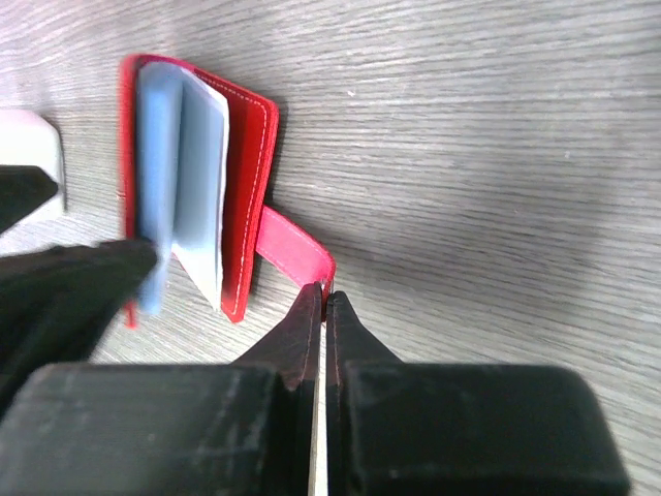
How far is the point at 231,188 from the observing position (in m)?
0.168

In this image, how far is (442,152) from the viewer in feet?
0.402

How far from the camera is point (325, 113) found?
0.145m

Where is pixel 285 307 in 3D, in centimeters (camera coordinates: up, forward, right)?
(-2.7, 18.6, -2.1)

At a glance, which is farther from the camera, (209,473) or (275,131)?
(275,131)

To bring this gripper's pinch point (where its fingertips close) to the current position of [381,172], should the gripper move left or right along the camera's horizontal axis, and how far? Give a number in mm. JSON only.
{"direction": "right", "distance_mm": 20}

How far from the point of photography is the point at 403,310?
146 mm

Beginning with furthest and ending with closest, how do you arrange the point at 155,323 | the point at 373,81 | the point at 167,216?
1. the point at 155,323
2. the point at 167,216
3. the point at 373,81

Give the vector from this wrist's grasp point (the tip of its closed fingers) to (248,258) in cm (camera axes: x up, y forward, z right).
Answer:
(1.3, 2.4, -3.3)

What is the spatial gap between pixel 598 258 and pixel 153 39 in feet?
0.688

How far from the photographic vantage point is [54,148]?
0.290 meters

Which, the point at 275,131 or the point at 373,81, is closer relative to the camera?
the point at 373,81

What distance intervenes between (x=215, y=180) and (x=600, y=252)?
126 mm

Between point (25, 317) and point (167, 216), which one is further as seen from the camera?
point (167, 216)

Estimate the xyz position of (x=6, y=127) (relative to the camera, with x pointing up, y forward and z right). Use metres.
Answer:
(0.080, 0.267, -0.217)

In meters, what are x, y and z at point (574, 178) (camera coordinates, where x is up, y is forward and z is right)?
(0.018, 0.103, 0.062)

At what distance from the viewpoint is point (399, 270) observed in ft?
0.468

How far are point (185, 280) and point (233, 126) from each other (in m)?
0.109

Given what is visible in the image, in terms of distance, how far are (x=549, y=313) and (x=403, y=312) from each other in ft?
0.159

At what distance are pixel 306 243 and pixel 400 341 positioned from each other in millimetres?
51

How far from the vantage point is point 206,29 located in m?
0.172

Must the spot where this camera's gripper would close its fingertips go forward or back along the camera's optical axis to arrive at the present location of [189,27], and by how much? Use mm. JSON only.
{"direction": "forward", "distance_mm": 29}

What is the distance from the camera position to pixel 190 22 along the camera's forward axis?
0.580 feet

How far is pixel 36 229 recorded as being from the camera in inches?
14.93

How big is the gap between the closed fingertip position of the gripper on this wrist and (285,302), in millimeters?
40

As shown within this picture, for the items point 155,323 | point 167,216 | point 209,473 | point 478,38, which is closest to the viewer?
point 209,473
